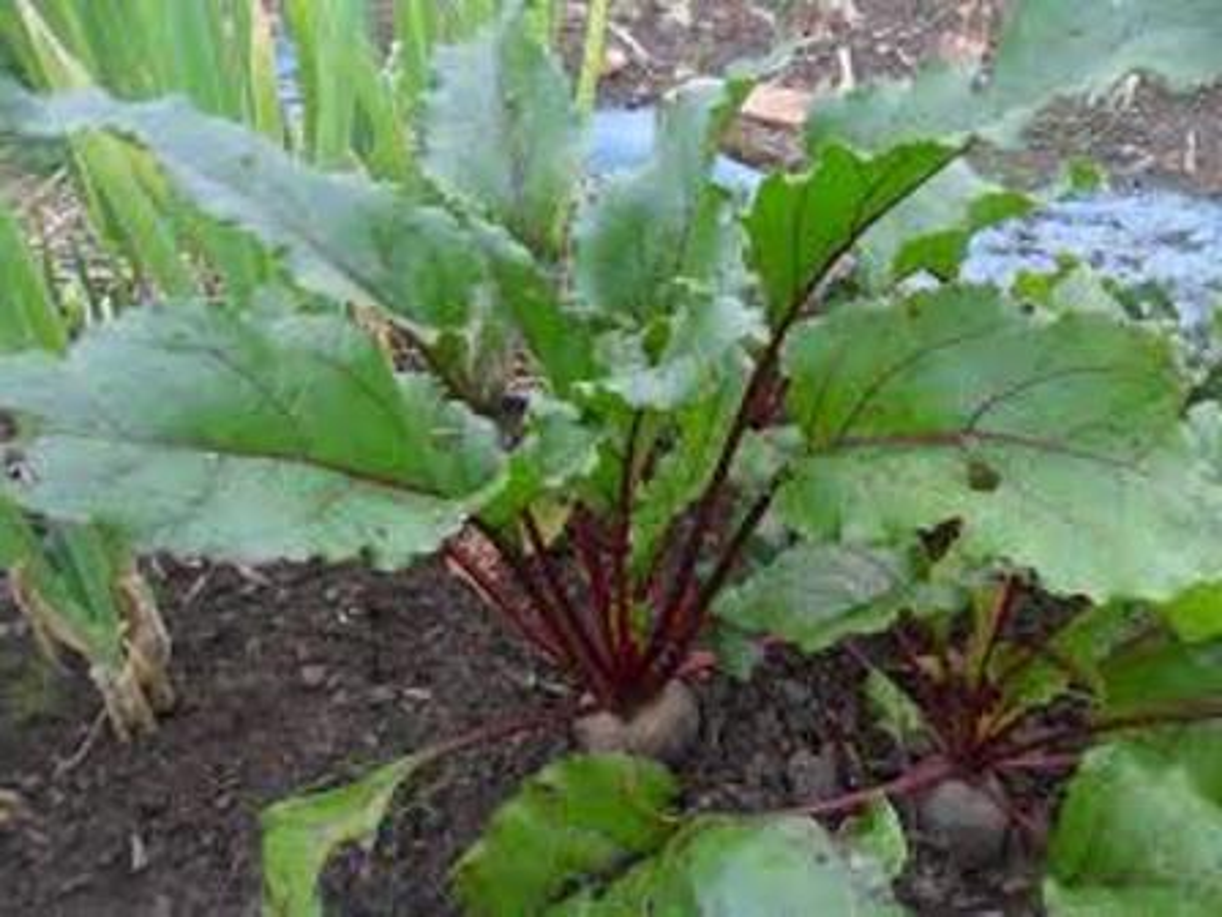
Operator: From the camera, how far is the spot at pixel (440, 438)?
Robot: 141.8 centimeters
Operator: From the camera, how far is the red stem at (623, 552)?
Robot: 152.3 centimeters
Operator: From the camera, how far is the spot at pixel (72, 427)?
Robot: 135.2 centimeters
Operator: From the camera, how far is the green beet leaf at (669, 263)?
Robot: 151.3 centimeters
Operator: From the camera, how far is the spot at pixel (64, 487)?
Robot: 133.4 centimeters
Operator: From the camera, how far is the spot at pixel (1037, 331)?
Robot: 139.9 centimeters
